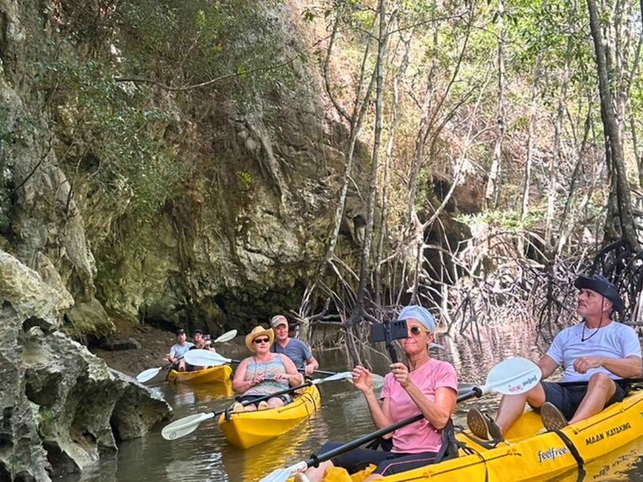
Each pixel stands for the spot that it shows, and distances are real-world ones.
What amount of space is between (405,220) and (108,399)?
1133cm

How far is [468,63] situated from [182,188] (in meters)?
8.22

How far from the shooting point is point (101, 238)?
1405 centimetres

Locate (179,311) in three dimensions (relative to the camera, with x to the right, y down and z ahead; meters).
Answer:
(-3.16, 1.58, 17.02)

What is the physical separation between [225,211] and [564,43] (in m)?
7.25

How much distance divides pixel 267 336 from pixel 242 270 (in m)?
9.49

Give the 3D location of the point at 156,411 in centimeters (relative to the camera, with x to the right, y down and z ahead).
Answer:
(-161, 167, 746)

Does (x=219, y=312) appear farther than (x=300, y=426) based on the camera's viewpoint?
Yes

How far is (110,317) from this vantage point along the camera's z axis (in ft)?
51.8

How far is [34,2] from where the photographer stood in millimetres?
10434

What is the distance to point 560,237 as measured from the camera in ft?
45.7

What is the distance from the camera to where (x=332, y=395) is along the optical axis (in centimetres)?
913

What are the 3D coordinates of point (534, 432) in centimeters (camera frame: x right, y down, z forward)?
(134, 120, 489)

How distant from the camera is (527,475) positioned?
13.7 feet

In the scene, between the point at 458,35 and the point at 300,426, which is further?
the point at 458,35

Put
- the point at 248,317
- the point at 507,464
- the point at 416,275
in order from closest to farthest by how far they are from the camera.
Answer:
the point at 507,464
the point at 416,275
the point at 248,317

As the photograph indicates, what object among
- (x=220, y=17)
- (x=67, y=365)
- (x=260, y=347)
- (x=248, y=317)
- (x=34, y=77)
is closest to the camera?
(x=67, y=365)

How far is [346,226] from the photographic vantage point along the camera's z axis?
17.3 m

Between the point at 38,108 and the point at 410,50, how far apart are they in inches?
419

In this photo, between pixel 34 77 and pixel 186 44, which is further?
pixel 186 44

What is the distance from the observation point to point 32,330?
17.8ft

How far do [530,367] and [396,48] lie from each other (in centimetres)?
1331

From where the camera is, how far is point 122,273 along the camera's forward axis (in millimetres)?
15320
